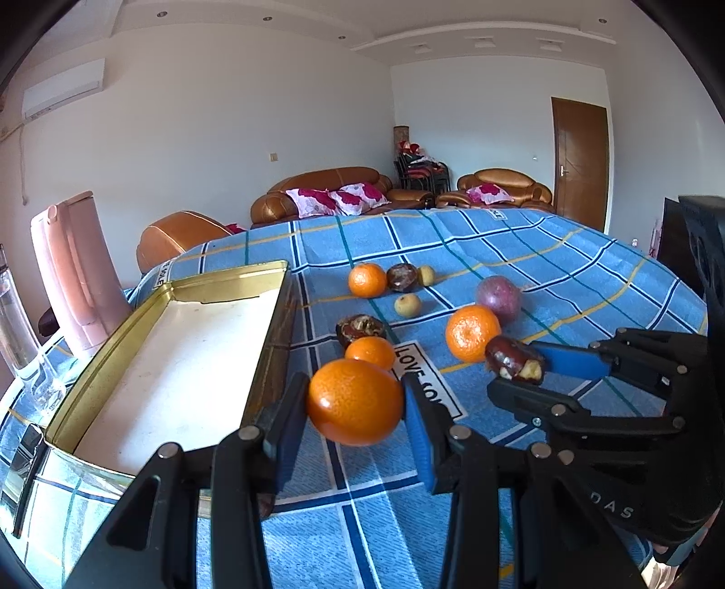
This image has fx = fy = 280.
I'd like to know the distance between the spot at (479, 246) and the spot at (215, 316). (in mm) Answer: 410
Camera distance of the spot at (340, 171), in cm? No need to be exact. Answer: 302
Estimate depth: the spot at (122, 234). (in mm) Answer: 1629
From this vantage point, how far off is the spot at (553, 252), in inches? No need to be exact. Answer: 15
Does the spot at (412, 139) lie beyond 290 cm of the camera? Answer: yes
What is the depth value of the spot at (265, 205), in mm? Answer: 2402
